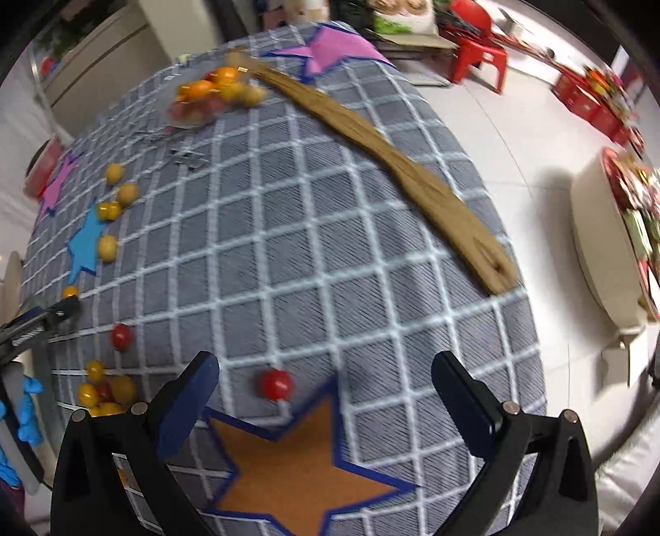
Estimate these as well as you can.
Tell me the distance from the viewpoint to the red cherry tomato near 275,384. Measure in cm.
14.0 cm or so.
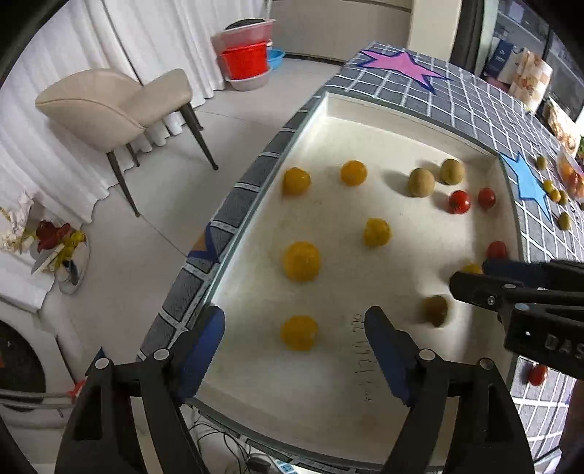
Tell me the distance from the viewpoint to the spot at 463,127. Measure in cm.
21.8 cm or so.
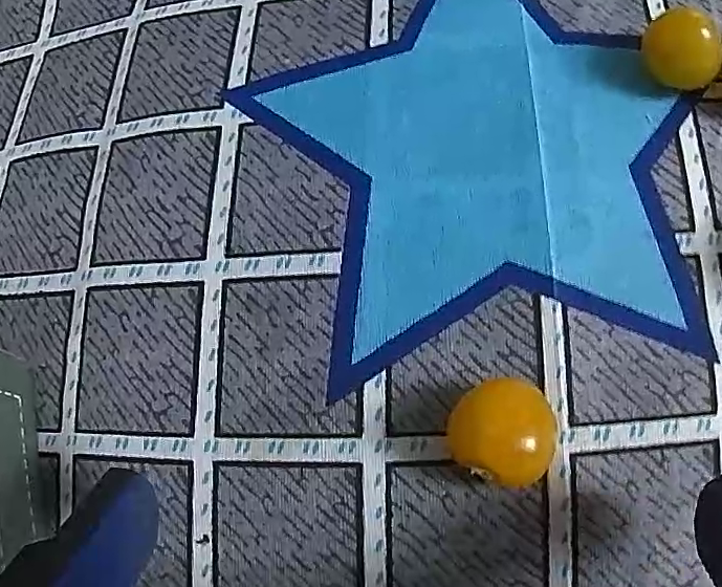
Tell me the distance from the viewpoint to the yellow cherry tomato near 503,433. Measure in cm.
11.7 cm or so.
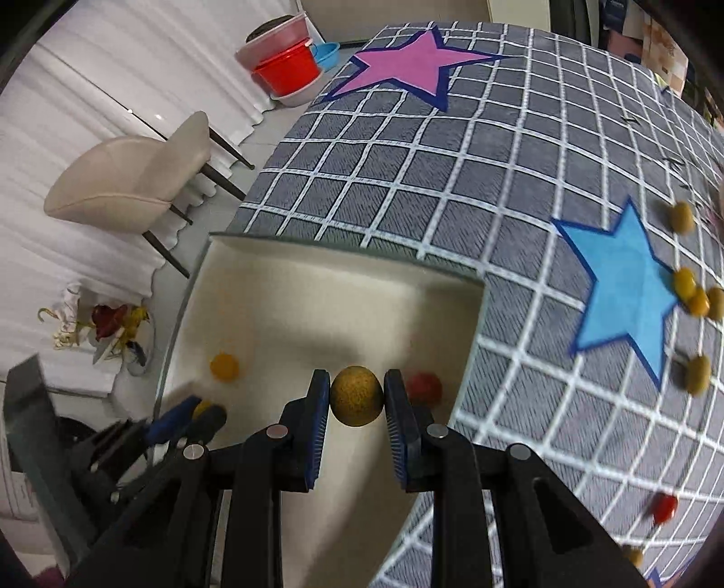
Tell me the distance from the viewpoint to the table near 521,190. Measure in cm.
15.5 cm or so.
